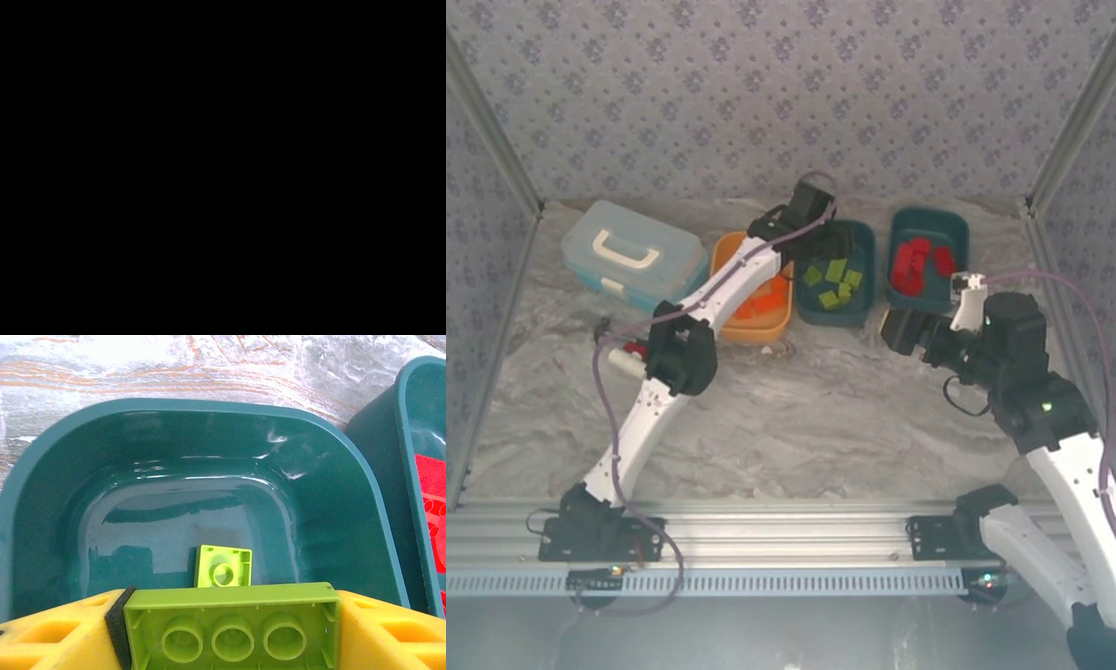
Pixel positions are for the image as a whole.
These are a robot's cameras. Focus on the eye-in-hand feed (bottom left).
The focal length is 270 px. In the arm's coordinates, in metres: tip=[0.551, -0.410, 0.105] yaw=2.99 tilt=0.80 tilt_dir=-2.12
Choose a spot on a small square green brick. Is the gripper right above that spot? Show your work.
Small square green brick: pixel (223, 567)
Spot straight below the gripper: (229, 606)
Error right in the picture ≈ 0.019 m, ignoring height (the point only appears left of the landing spot because of the viewpoint)
Error up in the picture ≈ 0.015 m
Picture right, in the arm's axes = (cos(yaw), sin(yaw)) = (cos(2.99), sin(2.99)) = (-0.989, 0.151)
Picture up, in the arm's axes = (-sin(yaw), cos(yaw)) = (-0.151, -0.989)
Move = error right * picture right + error up * picture up = 0.019 * (-0.989, 0.151) + 0.015 * (-0.151, -0.989) = (-0.021, -0.012) m
Target = tip + move = (0.551, -0.410) + (-0.021, -0.012) = (0.530, -0.422) m
Length of the move = sqrt((-0.021)^2 + (-0.012)^2) = 0.024 m
Lined up (within 0.02 m)? 0.024 >= 0.02, so no
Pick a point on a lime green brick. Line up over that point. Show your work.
Lime green brick: pixel (229, 631)
Spot straight below the gripper: (229, 606)
Error right in the picture ≈ -0.005 m
Error up in the picture ≈ -0.006 m
Picture right, in the arm's axes = (cos(yaw), sin(yaw)) = (cos(2.99), sin(2.99)) = (-0.989, 0.151)
Picture up, in the arm's axes = (-sin(yaw), cos(yaw)) = (-0.151, -0.989)
Move = error right * picture right + error up * picture up = -0.005 * (-0.989, 0.151) + (-0.006) * (-0.151, -0.989) = (0.006, 0.005) m
Target = tip + move = (0.551, -0.410) + (0.006, 0.005) = (0.557, -0.405) m
Length of the move = sqrt(0.006^2 + 0.005^2) = 0.008 m
Lined up already (within 0.02 m)? 0.008 < 0.02, so yes
